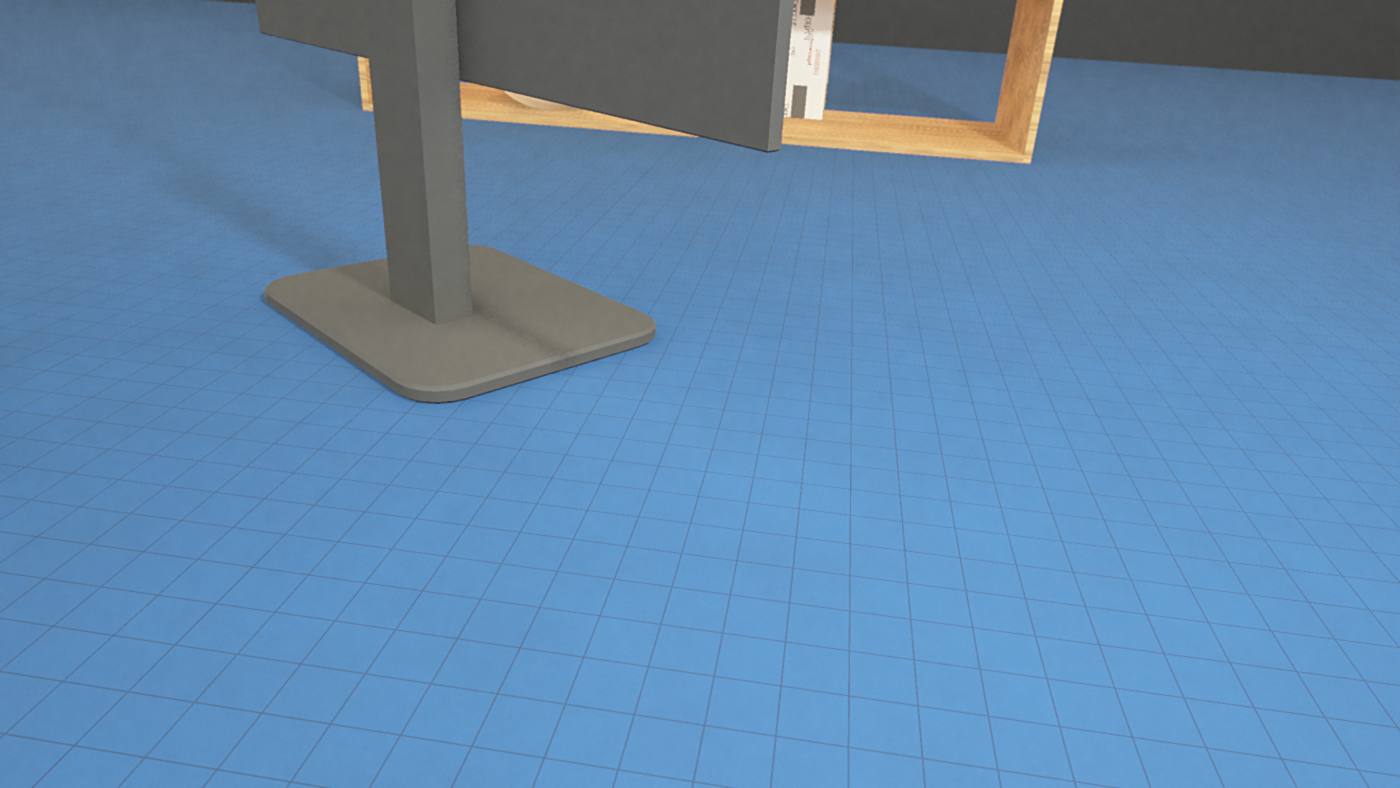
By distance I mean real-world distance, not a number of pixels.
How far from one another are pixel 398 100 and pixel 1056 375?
41.1 centimetres

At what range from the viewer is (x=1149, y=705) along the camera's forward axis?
1.011ft

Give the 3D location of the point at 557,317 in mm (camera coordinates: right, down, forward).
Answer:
(-88, -47, 575)

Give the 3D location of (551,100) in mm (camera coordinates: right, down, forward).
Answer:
(-73, -144, 459)

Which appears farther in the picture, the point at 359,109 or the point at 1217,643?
the point at 359,109

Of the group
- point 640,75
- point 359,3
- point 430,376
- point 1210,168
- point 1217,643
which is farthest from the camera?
point 1210,168

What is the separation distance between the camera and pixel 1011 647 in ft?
1.09

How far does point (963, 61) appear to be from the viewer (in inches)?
96.47

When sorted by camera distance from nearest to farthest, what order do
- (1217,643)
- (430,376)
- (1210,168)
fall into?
(1217,643) → (430,376) → (1210,168)

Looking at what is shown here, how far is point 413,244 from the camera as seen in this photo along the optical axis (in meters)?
0.55

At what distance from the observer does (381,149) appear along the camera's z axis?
544mm

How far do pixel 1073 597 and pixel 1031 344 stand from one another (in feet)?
0.91

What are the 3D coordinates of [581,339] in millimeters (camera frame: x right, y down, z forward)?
(-69, -32, 544)

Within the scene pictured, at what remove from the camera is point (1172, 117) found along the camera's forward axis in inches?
65.06

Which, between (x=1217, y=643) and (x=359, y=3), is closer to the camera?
(x=1217, y=643)

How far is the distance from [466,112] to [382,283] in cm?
72.3

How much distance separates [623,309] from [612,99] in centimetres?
18.6

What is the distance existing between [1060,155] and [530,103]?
72.1 centimetres

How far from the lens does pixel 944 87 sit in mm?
1889

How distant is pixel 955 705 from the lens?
303 mm

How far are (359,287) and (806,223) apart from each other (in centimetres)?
41.2

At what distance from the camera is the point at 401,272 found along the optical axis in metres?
0.57

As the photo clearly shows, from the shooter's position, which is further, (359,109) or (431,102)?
(359,109)
